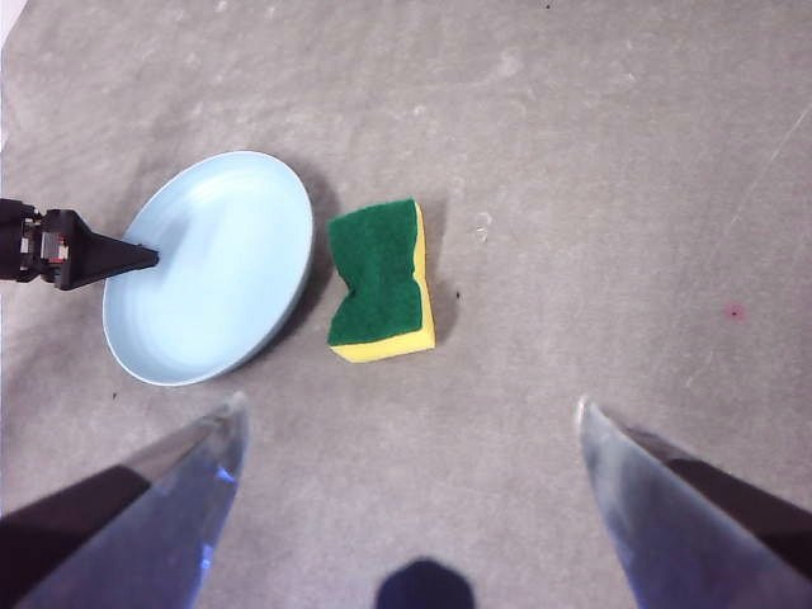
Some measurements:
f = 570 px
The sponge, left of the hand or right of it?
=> Left
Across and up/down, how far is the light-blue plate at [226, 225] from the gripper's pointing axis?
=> Left by 0.158m / down by 0.041m
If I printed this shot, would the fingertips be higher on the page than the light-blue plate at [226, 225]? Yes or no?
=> No
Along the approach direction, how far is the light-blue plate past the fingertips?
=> ~0.358m
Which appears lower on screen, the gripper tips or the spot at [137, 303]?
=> The gripper tips
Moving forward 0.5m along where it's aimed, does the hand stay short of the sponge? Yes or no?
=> No
